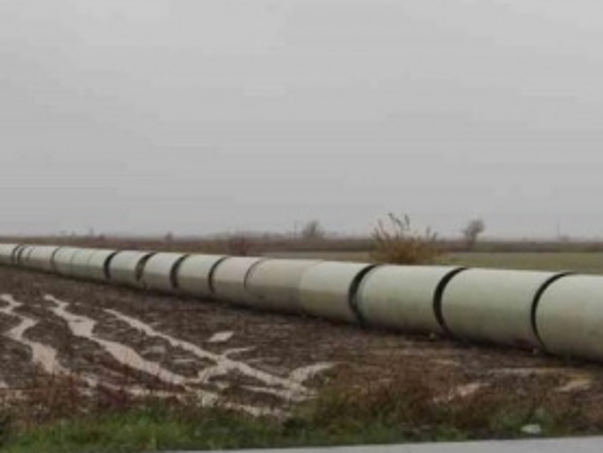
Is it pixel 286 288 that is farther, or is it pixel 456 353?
pixel 286 288

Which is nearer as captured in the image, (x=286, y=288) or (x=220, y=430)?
(x=220, y=430)

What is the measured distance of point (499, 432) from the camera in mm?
12017

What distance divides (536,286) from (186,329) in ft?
28.4

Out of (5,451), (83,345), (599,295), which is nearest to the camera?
(5,451)

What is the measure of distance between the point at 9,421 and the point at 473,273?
1364cm

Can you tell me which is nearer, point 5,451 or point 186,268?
point 5,451

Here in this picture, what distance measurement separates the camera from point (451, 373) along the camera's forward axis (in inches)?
716

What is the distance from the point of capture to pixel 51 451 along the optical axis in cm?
1084

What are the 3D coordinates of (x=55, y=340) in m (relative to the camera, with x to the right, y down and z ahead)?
(-4.40, 2.05, 24.35)

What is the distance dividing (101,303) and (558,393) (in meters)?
23.0

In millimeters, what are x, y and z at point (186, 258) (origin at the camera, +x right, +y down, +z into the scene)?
(-3685, 1016, 43301)

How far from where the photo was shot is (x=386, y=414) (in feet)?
40.9

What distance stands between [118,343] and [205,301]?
15.0 m

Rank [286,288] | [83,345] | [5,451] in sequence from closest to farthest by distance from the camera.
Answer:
[5,451] < [83,345] < [286,288]

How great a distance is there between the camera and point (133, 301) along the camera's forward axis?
128 ft

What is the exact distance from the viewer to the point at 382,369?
60.5ft

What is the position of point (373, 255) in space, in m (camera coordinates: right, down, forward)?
(2.60, 1.06, 48.34)

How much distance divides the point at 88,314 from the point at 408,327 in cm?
1002

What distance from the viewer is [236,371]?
19168mm

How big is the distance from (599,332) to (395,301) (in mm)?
7431

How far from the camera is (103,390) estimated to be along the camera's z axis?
1548 cm

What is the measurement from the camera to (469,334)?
76.8ft
